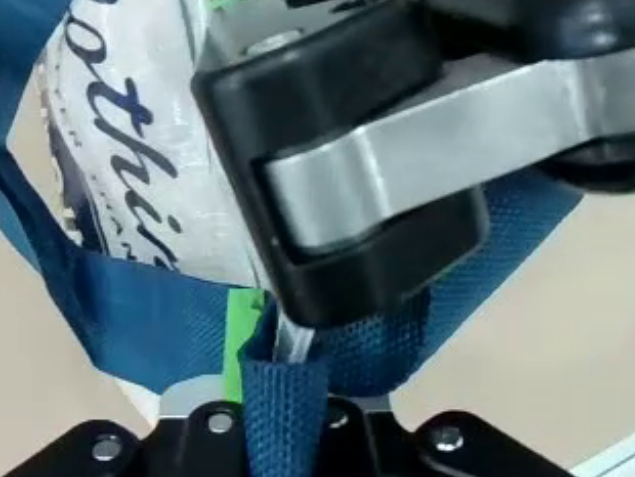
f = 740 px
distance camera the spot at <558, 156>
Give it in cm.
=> ~8.1 cm
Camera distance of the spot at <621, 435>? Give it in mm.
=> ~489 mm
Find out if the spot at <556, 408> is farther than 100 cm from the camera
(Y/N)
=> N
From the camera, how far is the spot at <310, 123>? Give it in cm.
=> ~7.9 cm
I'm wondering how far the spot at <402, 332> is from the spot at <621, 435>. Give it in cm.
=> ~43.9 cm
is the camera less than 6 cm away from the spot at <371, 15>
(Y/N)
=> N
